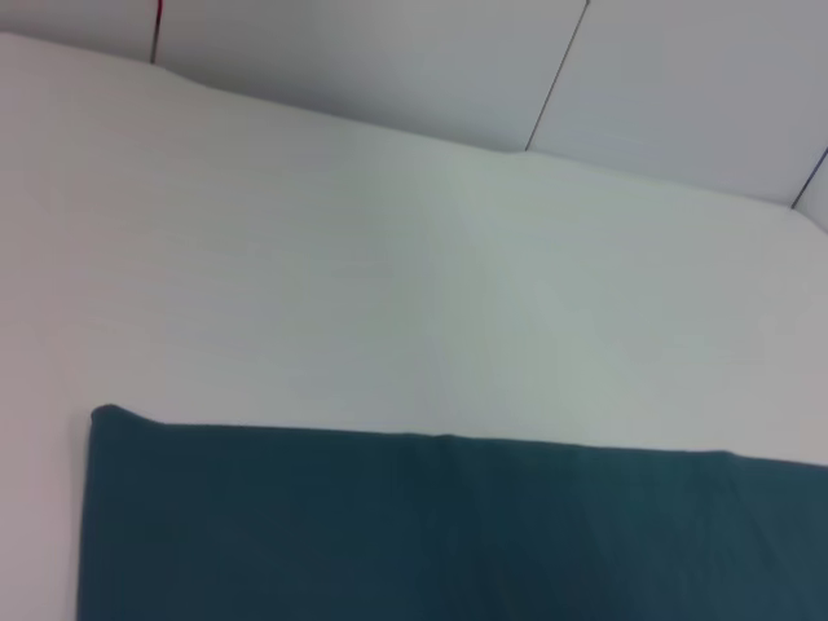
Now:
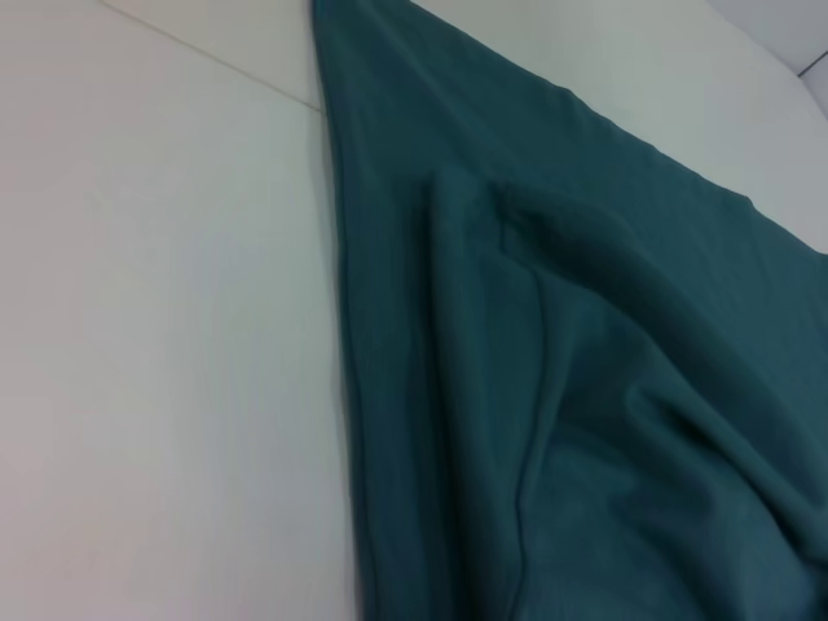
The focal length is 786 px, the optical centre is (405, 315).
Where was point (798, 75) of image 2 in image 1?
[791, 206]
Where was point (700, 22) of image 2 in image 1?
[647, 210]
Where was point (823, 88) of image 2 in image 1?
[822, 207]
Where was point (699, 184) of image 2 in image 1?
[650, 461]
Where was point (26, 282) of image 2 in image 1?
out of view
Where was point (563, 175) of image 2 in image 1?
[439, 570]
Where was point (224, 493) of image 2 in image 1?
out of view
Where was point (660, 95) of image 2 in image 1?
[593, 346]
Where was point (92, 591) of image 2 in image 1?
out of view
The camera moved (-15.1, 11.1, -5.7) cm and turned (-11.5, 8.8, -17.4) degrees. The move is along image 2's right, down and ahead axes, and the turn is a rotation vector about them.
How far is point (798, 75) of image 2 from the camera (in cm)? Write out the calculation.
Same point in image 1: (791, 206)
Lens distortion: small
Corrected for the turn = (791, 206) rotated by (11.5, -8.8, 17.4) degrees = (699, 155)
Parallax in x = 699 - 798 = -99 px
Pixels from centre = 699 - 405 = 294 px
Depth = (focal length * move right - pixels from centre * move ahead) / parallax = (786 * (-15.1) - 294 * (-5.7)) / (-99) = (-11868.6 - (-1675.8)) / (-99) = -10192.8 / (-99) = 103.0 cm
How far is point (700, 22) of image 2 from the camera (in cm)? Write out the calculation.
Same point in image 1: (647, 210)
Lens distortion: small
Corrected for the turn = (647, 210) rotated by (11.5, -8.8, 17.4) degrees = (572, 113)
Parallax in x = 572 - 700 = -128 px
Pixels from centre = 572 - 405 = 167 px
Depth = (focal length * move right - pixels from centre * move ahead) / parallax = (786 * (-15.1) - 167 * (-5.7)) / (-128) = (-11868.6 - (-951.9)) / (-128) = -10916.7 / (-128) = 85.3 cm
